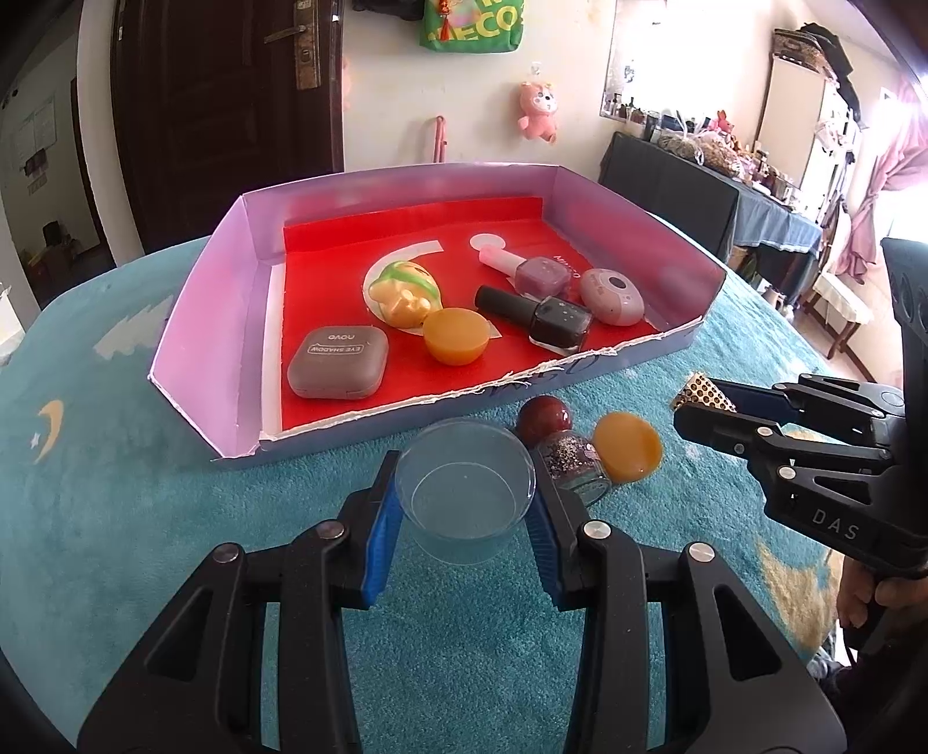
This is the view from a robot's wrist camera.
* **farther target (the black polish bottle at (540, 316), the mauve polish bottle at (533, 272)):** The mauve polish bottle.
* **the grey eye-shadow case at (340, 363) distance from viewpoint:** 16.3 centimeters.
* **deeper object, the lilac box vs the yellow-green toy:** The yellow-green toy.
* **the orange half-ball depth:** 18.8 centimeters.
* **the orange half-ball width:** 3.7 centimeters.
* **lens-to-pink round case at (612, 297) distance:** 21.9 centimeters.
